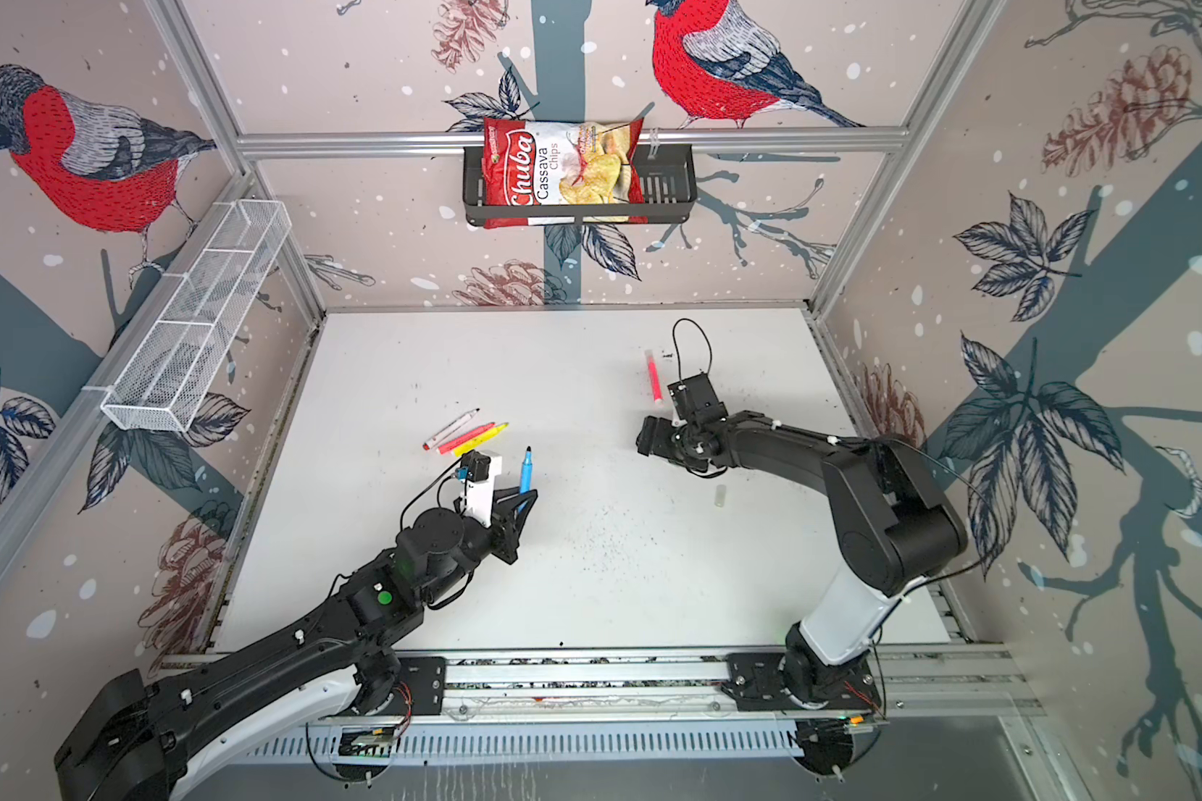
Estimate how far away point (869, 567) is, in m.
0.493
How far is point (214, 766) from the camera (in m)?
0.506
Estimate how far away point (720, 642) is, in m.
0.792
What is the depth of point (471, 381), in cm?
110.0
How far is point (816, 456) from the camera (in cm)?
54.6
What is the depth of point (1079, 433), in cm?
64.8
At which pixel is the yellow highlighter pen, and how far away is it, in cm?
(482, 439), 100.0 cm
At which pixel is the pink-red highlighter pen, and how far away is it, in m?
(653, 369), 1.126 m
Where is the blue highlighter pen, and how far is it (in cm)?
(527, 482), 74.7 cm
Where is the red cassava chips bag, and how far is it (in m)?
(527, 161), 0.886 m
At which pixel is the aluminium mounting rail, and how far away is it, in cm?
(916, 684), 75.9 cm
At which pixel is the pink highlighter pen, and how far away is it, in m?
(443, 450), 0.996 m
